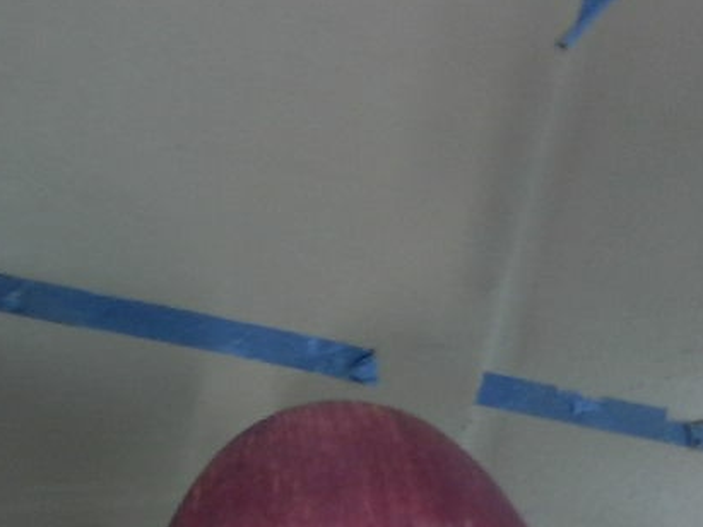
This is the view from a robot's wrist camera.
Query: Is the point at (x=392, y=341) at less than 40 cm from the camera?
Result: Yes.
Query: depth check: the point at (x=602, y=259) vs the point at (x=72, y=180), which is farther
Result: The point at (x=602, y=259) is the more distant one.
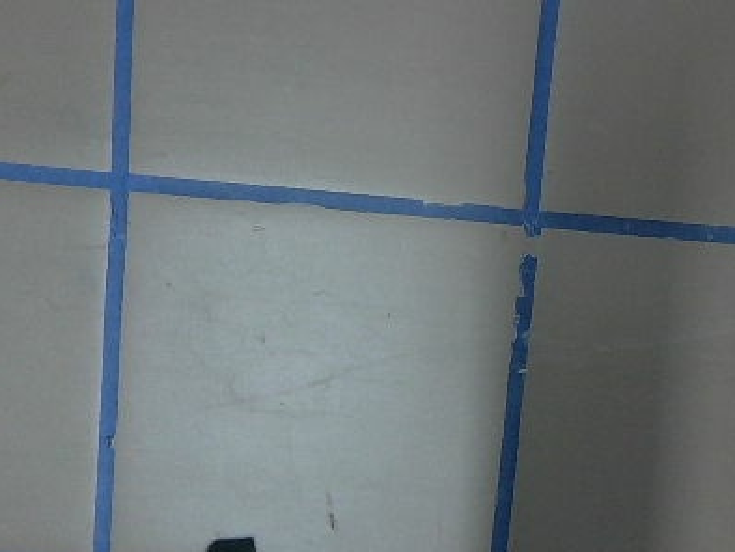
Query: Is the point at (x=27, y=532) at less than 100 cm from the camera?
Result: Yes.
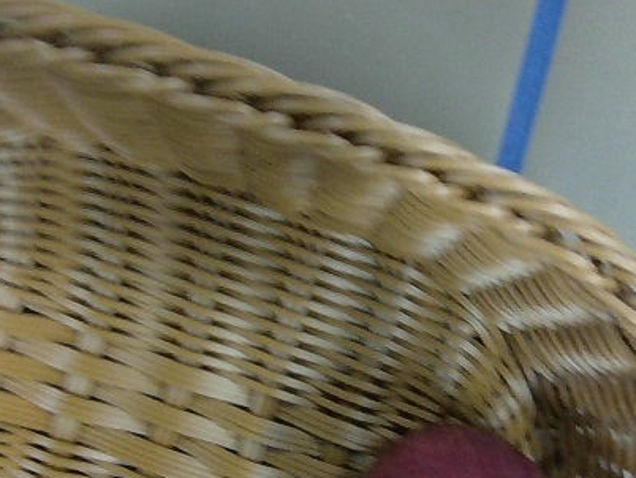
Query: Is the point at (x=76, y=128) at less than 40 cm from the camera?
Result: Yes.
